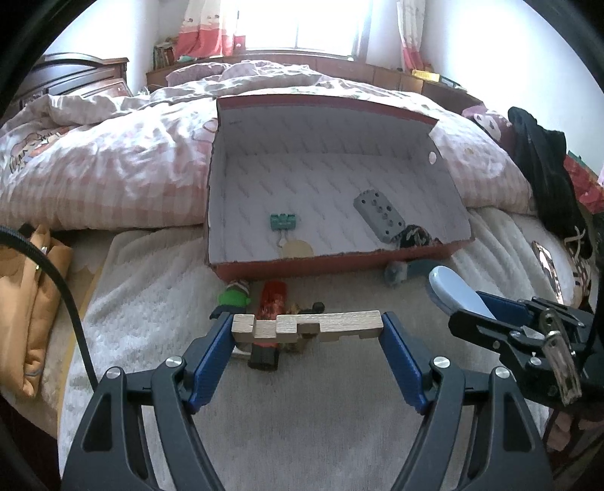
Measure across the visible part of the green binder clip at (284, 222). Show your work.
True size: about 2.7 cm
Opposite edges: (270, 222), (296, 222)
Size in pixels = 296 - 270 = 26 px
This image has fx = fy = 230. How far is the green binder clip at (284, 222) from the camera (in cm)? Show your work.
Distance from the camera = focal length * true size / size in pixels = 230 * 2.7 / 26 = 23.9 cm
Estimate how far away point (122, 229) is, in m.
0.229
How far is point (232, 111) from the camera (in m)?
0.201
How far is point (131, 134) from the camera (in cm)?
24.6
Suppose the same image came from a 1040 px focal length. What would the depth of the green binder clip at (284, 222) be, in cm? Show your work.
Distance from the camera = focal length * true size / size in pixels = 1040 * 2.7 / 26 = 108.0 cm
